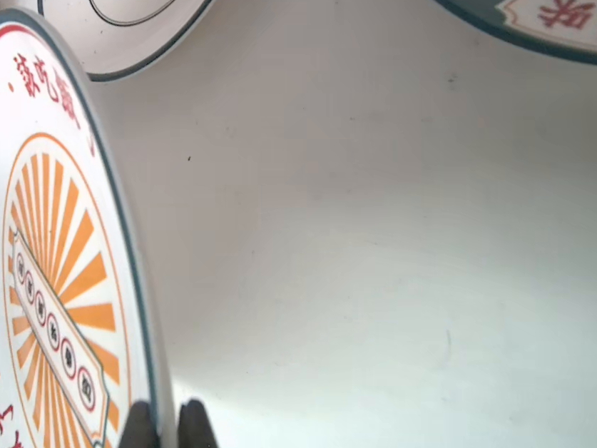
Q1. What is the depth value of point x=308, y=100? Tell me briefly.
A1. Point x=308, y=100 sits 20.4 centimeters from the camera.

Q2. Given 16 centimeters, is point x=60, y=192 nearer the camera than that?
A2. yep

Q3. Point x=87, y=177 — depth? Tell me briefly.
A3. The photo places point x=87, y=177 at a depth of 11.4 centimeters.

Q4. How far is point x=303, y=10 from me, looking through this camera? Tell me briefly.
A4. Point x=303, y=10 lies at roughly 20.8 centimeters from the camera.

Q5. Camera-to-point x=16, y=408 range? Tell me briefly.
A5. Point x=16, y=408 appears at a camera distance of 17.8 centimeters.

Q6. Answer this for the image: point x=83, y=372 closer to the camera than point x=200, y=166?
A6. yep

